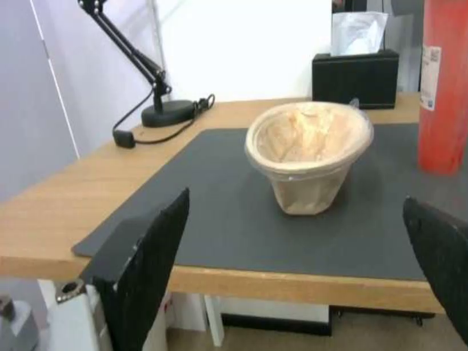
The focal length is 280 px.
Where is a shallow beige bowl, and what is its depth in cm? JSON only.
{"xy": [303, 144], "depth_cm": 40.5}
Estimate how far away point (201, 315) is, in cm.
116.7
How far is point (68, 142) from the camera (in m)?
1.014
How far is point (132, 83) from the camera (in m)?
0.916
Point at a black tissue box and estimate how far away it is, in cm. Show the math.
Pixel: (366, 78)
Edges: (312, 79), (396, 79)
Size in the image = 396 − 312 = 84 px
Real size ≈ 19.1 cm
Depth = focal length × real size / size in the image = 280 × 19.1 / 84 = 63.7 cm
